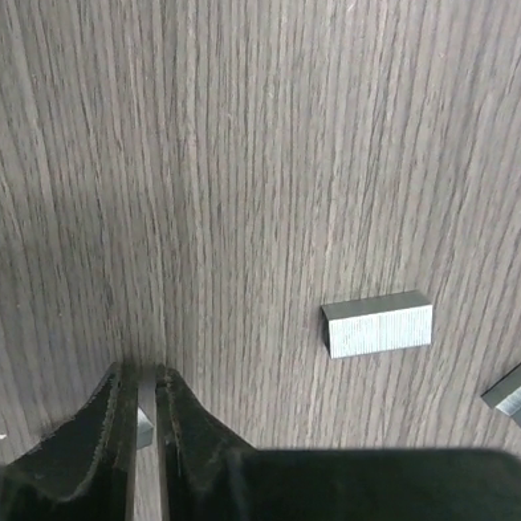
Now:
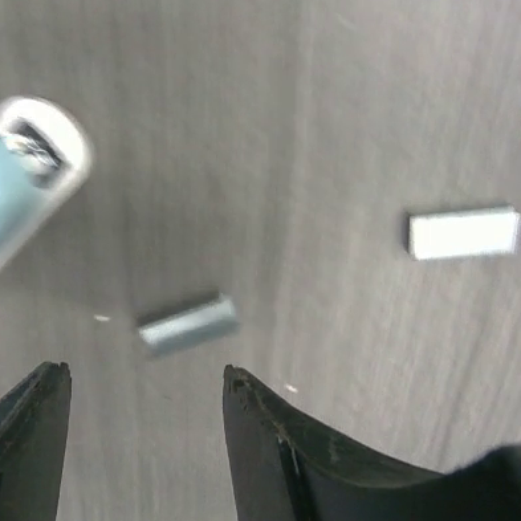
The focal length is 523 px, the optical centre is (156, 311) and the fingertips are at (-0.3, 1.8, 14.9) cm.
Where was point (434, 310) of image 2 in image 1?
[357, 400]
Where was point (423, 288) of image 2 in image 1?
[344, 379]
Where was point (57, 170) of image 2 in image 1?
out of view
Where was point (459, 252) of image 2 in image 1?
[377, 344]
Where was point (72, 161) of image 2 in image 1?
out of view
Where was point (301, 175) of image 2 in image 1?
[205, 278]
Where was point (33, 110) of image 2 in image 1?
out of view
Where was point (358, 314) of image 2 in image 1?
[280, 410]
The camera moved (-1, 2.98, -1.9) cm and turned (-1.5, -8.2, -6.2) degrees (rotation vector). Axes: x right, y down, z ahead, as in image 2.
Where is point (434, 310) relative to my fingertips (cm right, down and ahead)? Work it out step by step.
Match in image 1: (357, 400)
Lens distortion: small
With the camera's turn undone = (357, 400) rotated by (1.5, 8.2, 6.2) degrees = (436, 418)
Shift in y = 418 - 310 = 108 px
Pixels from centre = 418 - 311 = 107 px
Depth = (focal length * move down - pixels from centre * move ahead) / shift = (523 * 2.98 - 107 * (-1.9)) / 108 = (1558.54 - (-203.3)) / 108 = 1761.84 / 108 = 16.3 cm
Right of the camera = (x - centre x) * depth / focal length = (434 - 156) * 16.3 / 523 = 8.7 cm
Down from the camera = (y - centre y) * depth / focal length = (310 - 311) * 16.3 / 523 = 0.0 cm
From the fingertips = (right, down, depth) - fingertips = (8.7, 0.0, 16.3) - (-0.3, 1.8, 14.9) = (9.0, -1.8, 1.4) cm
Between the fingers? no
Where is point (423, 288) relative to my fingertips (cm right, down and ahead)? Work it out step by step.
Match in image 1: (344, 379)
Lens distortion: small
With the camera's turn undone = (344, 379) rotated by (1.5, 8.2, 6.2) degrees = (424, 394)
Shift in y = 394 - 288 = 106 px
Pixels from centre = 394 - 311 = 83 px
Depth = (focal length * move down - pixels from centre * move ahead) / shift = (523 * 2.98 - 83 * (-1.9)) / 106 = (1558.54 - (-157.7)) / 106 = 1716.24 / 106 = 16.2 cm
Right of the camera = (x - centre x) * depth / focal length = (423 - 156) * 16.2 / 523 = 8.3 cm
Down from the camera = (y - centre y) * depth / focal length = (288 - 311) * 16.2 / 523 = -0.7 cm
From the fingertips = (right, down, depth) - fingertips = (8.3, -0.7, 16.2) - (-0.3, 1.8, 14.9) = (8.6, -2.5, 1.3) cm
Between the fingers? no
